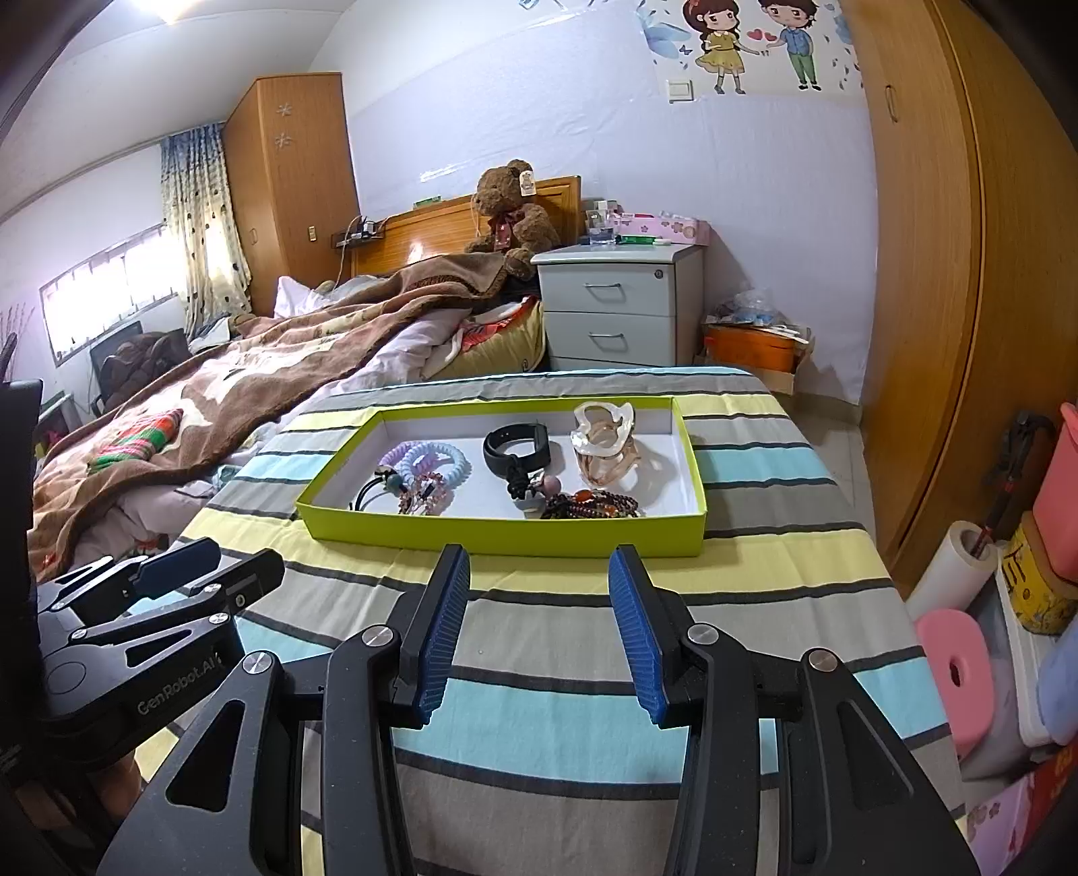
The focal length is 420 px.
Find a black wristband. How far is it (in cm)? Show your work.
Location: (496, 463)
Edge pixels: (484, 456), (548, 443)
Apparent size = sqrt((548 - 484)^2 + (456 - 443)^2) = 65 px
True size ≈ 5.0 cm
Depth = focal length * true size / apparent size = 420 * 5.0 / 65 = 32.3 cm
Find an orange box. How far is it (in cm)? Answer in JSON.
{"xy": [754, 348], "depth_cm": 110.0}
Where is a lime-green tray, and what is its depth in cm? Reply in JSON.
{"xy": [672, 534], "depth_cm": 22.1}
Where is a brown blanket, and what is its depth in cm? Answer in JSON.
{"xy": [237, 387], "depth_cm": 77.7}
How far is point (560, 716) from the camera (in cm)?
16.0
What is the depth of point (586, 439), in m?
0.276
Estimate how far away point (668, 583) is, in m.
0.216
